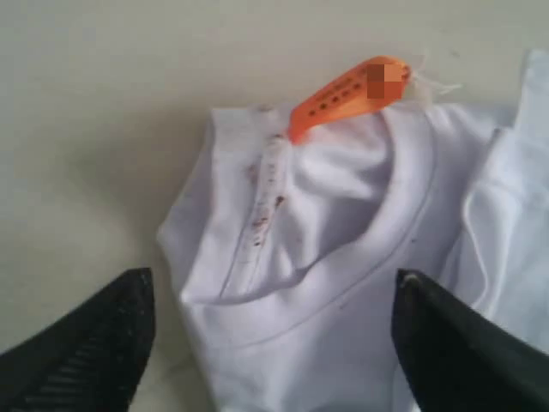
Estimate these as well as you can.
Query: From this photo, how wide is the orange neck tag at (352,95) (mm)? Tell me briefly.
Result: The orange neck tag at (352,95) measures 15 mm across.
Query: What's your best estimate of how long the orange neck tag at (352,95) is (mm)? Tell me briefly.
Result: The estimate for the length of the orange neck tag at (352,95) is 49 mm.
